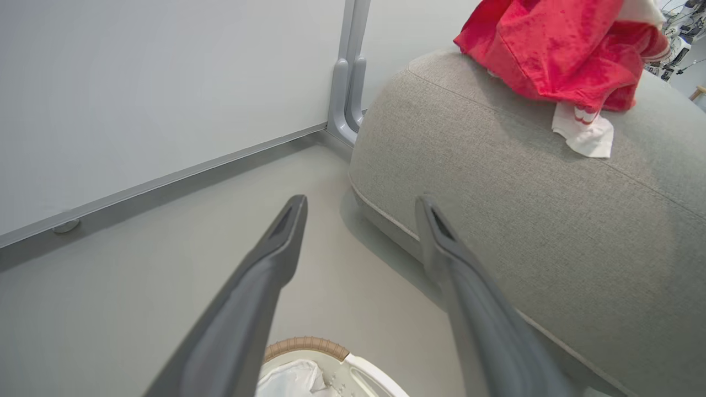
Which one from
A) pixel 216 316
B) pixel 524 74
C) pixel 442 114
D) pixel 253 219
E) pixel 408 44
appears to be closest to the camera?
pixel 216 316

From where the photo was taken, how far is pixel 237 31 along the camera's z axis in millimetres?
422

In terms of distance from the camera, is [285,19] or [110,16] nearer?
[110,16]

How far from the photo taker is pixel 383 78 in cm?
79.1

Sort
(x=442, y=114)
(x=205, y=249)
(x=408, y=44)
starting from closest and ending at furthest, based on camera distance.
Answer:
1. (x=442, y=114)
2. (x=205, y=249)
3. (x=408, y=44)

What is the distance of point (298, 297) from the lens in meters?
0.430

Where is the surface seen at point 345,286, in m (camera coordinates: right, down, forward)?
(-0.013, 0.169, 0.460)

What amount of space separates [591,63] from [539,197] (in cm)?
14.7

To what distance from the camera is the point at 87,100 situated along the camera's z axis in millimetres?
328

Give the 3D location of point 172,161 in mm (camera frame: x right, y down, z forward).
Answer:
(-319, -48, 466)

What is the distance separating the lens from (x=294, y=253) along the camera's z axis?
0.291 ft

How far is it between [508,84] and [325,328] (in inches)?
15.98

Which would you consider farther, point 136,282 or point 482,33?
point 136,282

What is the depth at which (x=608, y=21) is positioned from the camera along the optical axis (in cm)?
25.5

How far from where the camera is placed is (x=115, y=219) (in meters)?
0.462

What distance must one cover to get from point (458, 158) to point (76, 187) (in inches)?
21.18

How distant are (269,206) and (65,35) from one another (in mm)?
378

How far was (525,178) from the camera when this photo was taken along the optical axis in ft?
0.970

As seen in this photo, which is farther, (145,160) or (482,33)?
(145,160)

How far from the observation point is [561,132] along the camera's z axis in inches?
11.05

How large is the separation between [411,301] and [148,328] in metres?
0.397

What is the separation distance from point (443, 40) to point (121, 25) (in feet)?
2.927

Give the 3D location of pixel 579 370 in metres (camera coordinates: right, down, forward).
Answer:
(0.306, 0.247, 0.344)
